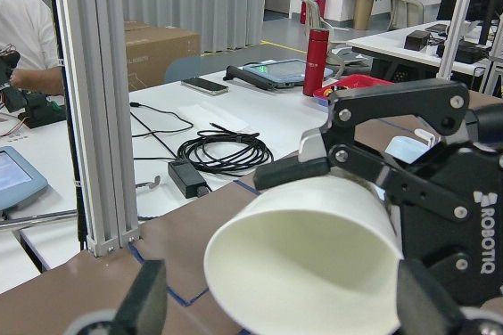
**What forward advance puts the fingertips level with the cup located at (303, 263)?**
about 0.060 m

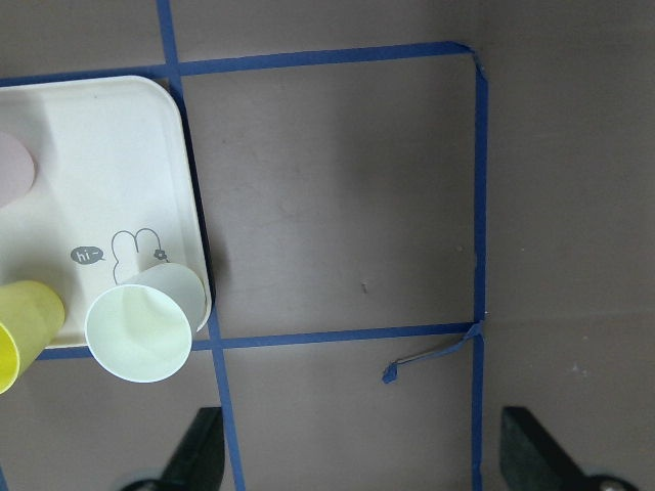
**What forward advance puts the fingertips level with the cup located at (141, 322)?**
about 0.245 m

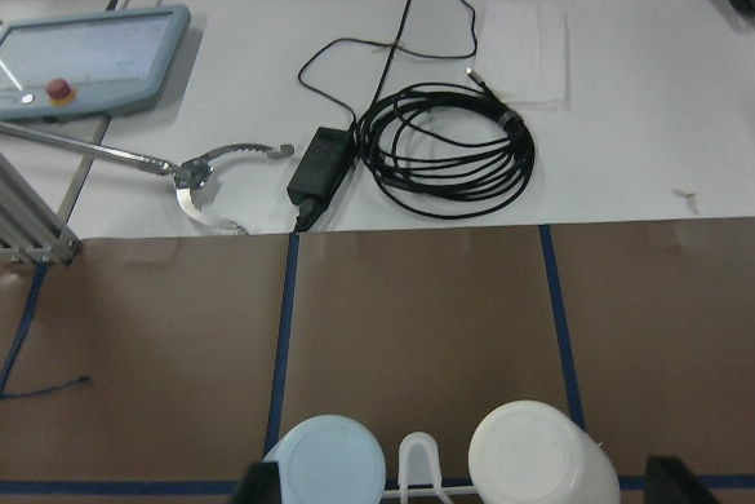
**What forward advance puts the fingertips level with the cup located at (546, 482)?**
about 0.121 m

